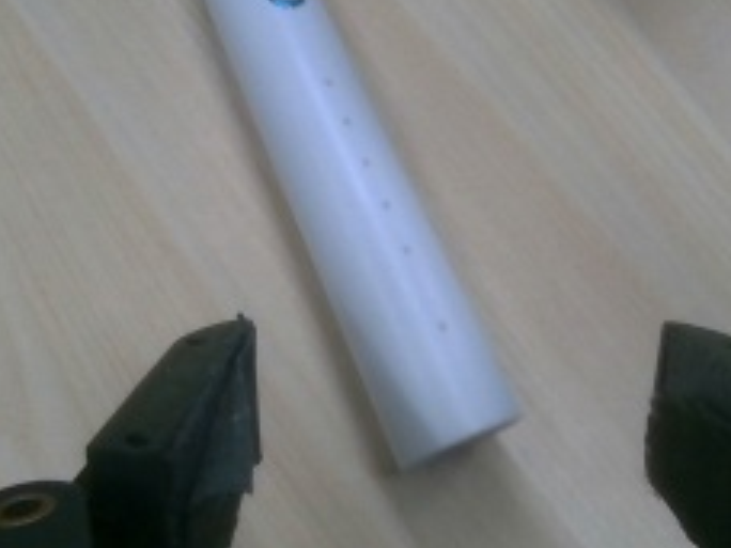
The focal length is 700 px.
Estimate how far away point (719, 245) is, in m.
0.167
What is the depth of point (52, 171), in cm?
16.1
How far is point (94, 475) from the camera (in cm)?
6.7
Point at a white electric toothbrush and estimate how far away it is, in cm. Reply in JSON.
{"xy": [431, 373], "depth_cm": 13.1}
